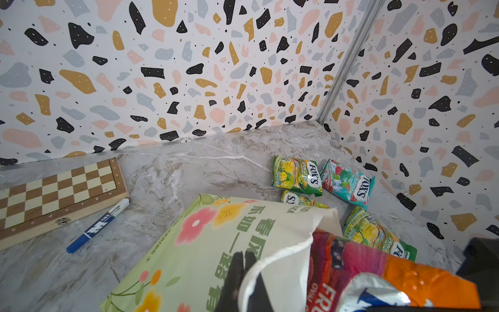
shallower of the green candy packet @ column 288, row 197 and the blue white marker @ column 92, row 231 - the blue white marker
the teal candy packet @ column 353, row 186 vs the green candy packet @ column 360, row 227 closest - the green candy packet
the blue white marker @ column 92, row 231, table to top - 2.0 cm
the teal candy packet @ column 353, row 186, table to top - 4.2 cm
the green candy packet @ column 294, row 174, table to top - 3.8 cm
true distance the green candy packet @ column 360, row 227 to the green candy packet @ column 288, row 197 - 18.7 cm
